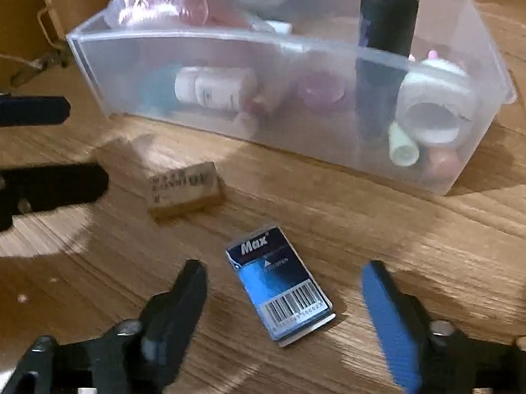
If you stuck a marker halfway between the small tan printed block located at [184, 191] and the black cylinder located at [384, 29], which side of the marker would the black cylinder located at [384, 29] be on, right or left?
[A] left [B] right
[B]
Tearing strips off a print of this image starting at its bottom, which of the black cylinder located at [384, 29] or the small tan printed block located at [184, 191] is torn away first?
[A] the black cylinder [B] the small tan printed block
[B]
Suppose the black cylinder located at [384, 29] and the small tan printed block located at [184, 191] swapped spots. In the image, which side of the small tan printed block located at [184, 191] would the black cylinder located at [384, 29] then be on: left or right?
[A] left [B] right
[A]
